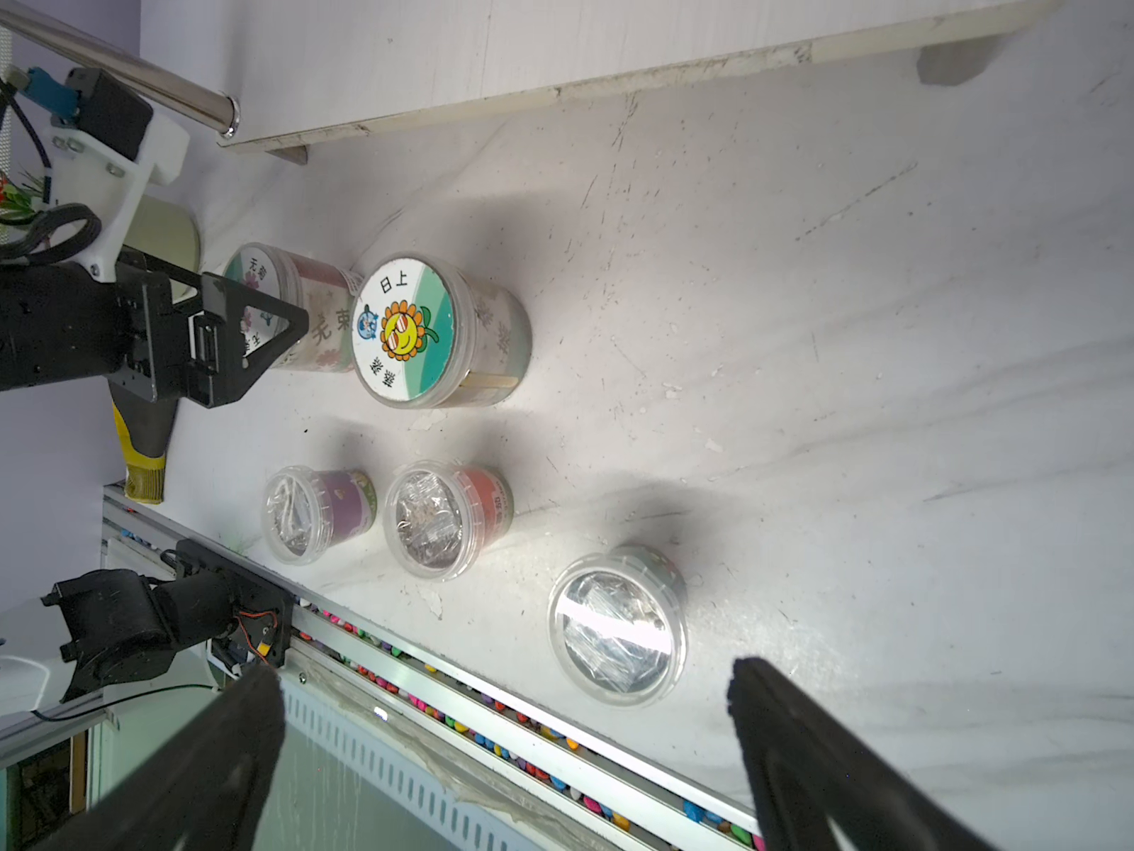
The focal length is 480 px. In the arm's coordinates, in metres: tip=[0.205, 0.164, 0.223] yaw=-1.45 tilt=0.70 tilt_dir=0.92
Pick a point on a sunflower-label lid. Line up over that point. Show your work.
Sunflower-label lid: at (404, 308)
Where the gripper would land: (695, 512)
Offset right in the image ~ -0.139 m
Offset up in the image ~ 0.108 m
Image right, in the arm's axes = (cos(yaw), sin(yaw)) = (cos(-1.45), sin(-1.45)) = (0.121, -0.993)
Image up, in the arm's axes = (-sin(yaw), cos(yaw)) = (0.993, 0.121)
Move = offset right * image right + offset up * image up = -0.139 * (0.121, -0.993) + 0.108 * (0.993, 0.121) = (0.090, 0.151) m
New position = tip + move = (0.205, 0.164) + (0.090, 0.151) = (0.295, 0.315) m
Distance to move = sqrt(0.090**2 + 0.151**2) = 0.176 m
Lined up to begin with (within 0.02 m)? 0.176 >= 0.02, so no
